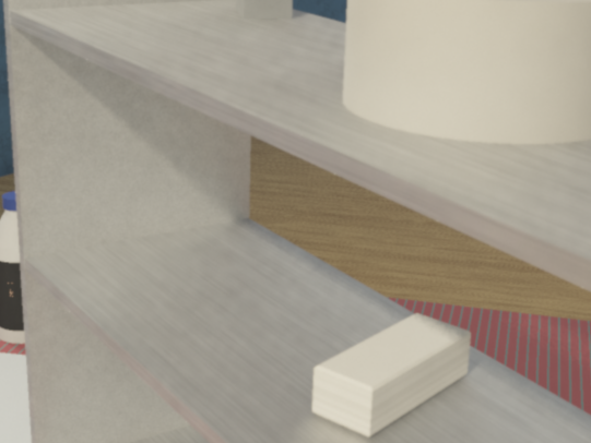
Operator: distance from camera to the surface at (500,324)? Roughly is fine.
Robot: approximately 1.29 m
Operator: Which would the camera see as farther away: the block at (390,373) or the surface at (580,336)?
Robot: the surface at (580,336)
Operator: From the camera, how far is the surface at (8,336)? Roughly is fine.
Robot: approximately 1.20 m
Operator: Distance between the surface at (500,324) and the block at (390,373) please
Roughly is fine.
Robot: approximately 0.85 m
